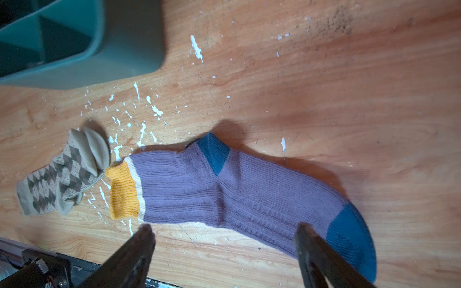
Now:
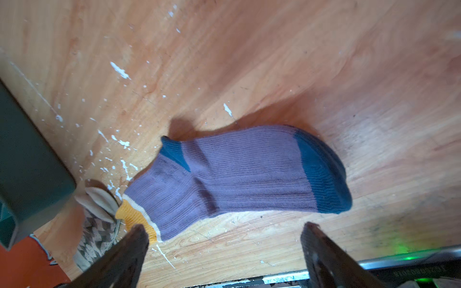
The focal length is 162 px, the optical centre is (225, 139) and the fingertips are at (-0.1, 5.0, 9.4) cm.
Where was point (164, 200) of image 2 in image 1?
[170, 185]
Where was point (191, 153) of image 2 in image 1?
[232, 163]
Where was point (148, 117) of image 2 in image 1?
[199, 104]
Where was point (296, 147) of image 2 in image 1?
[335, 212]
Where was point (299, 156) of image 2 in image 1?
[330, 219]
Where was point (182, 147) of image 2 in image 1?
[229, 153]
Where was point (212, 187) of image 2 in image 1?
[231, 200]
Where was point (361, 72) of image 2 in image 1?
[413, 183]
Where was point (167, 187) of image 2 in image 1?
[185, 177]
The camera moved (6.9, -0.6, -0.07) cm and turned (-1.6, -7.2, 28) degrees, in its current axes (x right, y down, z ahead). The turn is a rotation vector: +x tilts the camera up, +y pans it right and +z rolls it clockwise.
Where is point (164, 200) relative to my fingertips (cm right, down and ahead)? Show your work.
Same point in image 1: (170, 185)
Lens distortion: small
With the camera's turn undone = (170, 185) rotated by (1.6, 7.2, -28) degrees = (217, 194)
Shift in x = 217 - 164 = 53 px
Pixels from centre = 217 - 225 = -8 px
Depth = (focal length × move right - pixels from centre × move ahead) / shift = (162 × 6.9 - (-8) × (-0.07)) / 53 = (1117.8 - 0.56) / 53 = 1117.24 / 53 = 21.1 cm
Right of the camera ≈ -8.0 cm
Down from the camera ≈ 7.4 cm
From the fingertips = (right, down, depth) - fingertips = (-8.0, 7.4, 21.1) - (-0.1, 5.0, 9.4) = (-7.9, 2.4, 11.7) cm
Would the fingertips close on that exact spot? no
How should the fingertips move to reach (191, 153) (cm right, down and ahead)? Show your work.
Same point in image 1: (232, 163)
Lens distortion: small
With the camera's turn undone = (232, 163) rotated by (1.6, 7.2, -28) degrees = (261, 148)
Shift in x = 261 - 191 = 70 px
Pixels from centre = 261 - 225 = 36 px
Depth = (focal length × move right - pixels from centre × move ahead) / shift = (162 × 6.9 - 36 × (-0.07)) / 70 = (1117.8 - (-2.52)) / 70 = 1120.32 / 70 = 16.0 cm
Right of the camera = (x - centre x) × depth / focal length = (191 - 225) × 16.0 / 162 = -3.4 cm
Down from the camera = (y - centre y) × depth / focal length = (153 - 139) × 16.0 / 162 = 1.4 cm
From the fingertips = (right, down, depth) - fingertips = (-3.4, 1.4, 16.0) - (-0.1, 5.0, 9.4) = (-3.3, -3.6, 6.6) cm
Would the fingertips close on that exact spot? no
